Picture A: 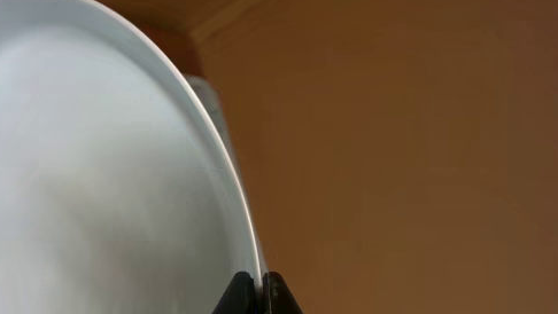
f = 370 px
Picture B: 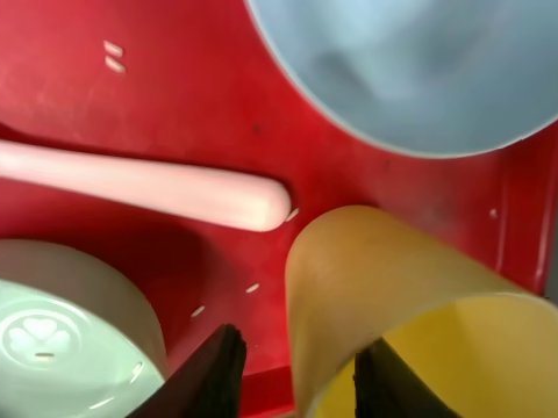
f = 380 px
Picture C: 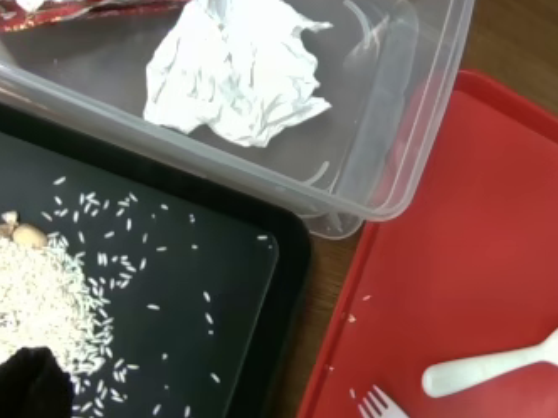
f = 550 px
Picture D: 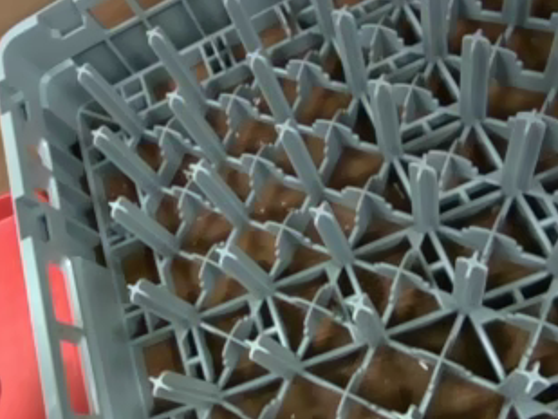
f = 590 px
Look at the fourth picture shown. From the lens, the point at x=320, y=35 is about 423 millimetres away.
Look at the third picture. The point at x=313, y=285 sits 363 millimetres from the camera.
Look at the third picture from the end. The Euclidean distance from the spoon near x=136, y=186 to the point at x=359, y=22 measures 98 millimetres.
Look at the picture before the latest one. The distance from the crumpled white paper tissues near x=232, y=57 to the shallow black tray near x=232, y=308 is 157 millimetres.
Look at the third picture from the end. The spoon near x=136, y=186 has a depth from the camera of 139 millimetres.
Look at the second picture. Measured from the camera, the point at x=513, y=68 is 121 millimetres away.
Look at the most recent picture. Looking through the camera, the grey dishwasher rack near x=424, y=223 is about 348 millimetres away.
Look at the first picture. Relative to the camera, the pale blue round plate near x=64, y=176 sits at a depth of 135 millimetres.
